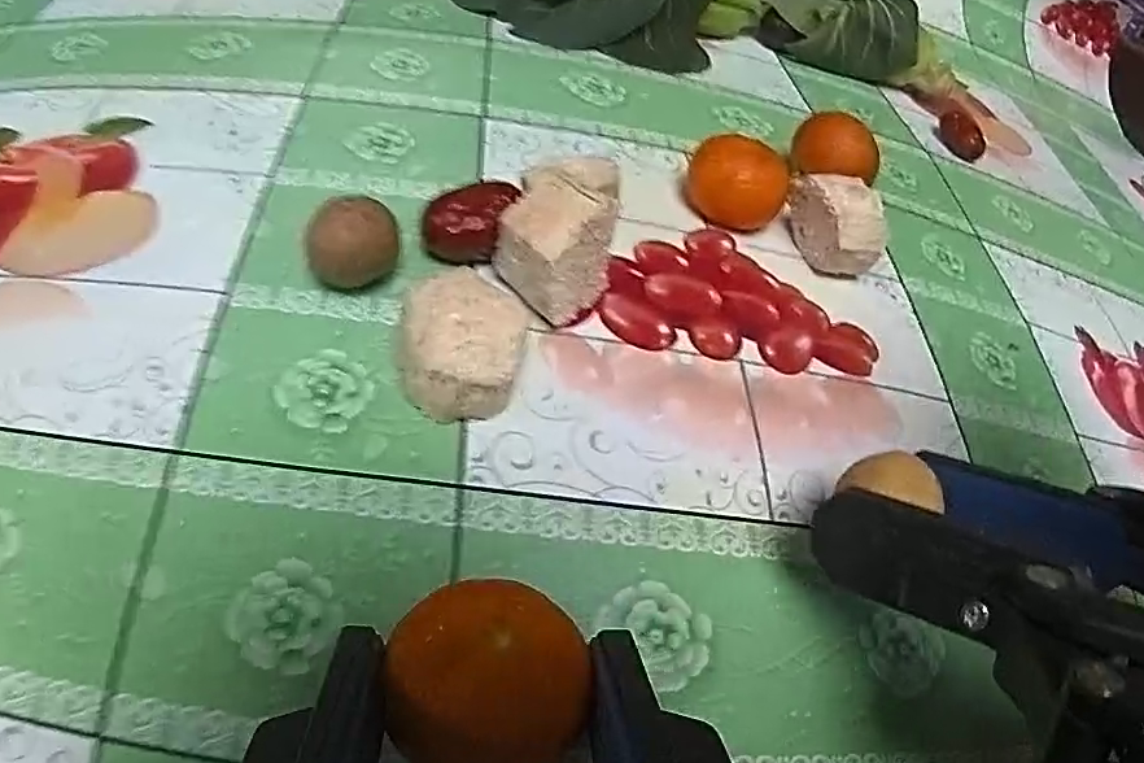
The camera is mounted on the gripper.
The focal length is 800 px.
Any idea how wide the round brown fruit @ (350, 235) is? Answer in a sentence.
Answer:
From the image, the width of the round brown fruit @ (350, 235) is estimated at 2.2 cm.
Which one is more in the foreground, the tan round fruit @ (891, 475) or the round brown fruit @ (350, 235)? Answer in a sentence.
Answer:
Of the tan round fruit @ (891, 475) and the round brown fruit @ (350, 235), nearest the camera position is the tan round fruit.
